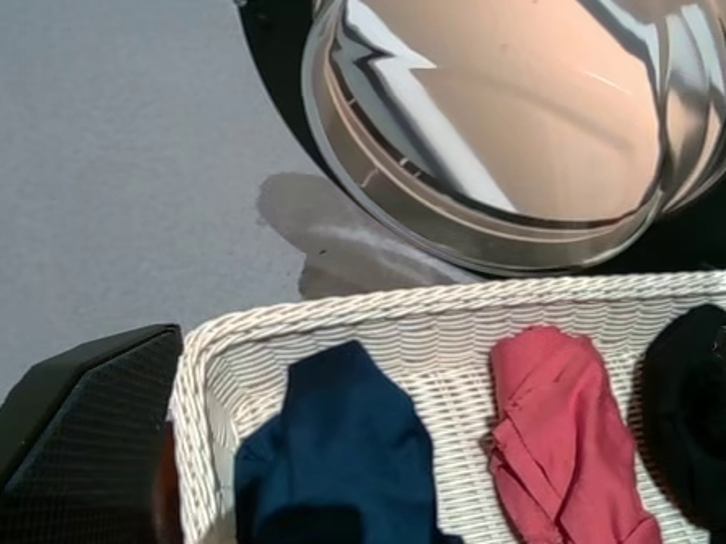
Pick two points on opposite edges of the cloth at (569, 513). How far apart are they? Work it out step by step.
True span ~ 6.9 cm
Edge pixels: (517, 530), (635, 492)
Apparent span = sqrt((635 - 517)**2 + (530 - 492)**2) = 124 px
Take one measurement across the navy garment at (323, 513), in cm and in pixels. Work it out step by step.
True span ~ 10.3 cm
Edge pixels: (238, 520), (436, 504)
Apparent span = sqrt((436 - 238)**2 + (520 - 504)**2) = 199 px
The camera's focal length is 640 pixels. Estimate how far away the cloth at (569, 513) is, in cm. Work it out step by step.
Depth = focal length * true span / apparent span = 640 * 6.9 / 124 = 35.6 cm
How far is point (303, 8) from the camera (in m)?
0.457
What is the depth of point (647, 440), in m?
0.418
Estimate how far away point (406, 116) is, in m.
0.423
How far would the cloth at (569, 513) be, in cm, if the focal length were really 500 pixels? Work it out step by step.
Depth = focal length * true span / apparent span = 500 * 6.9 / 124 = 27.8 cm
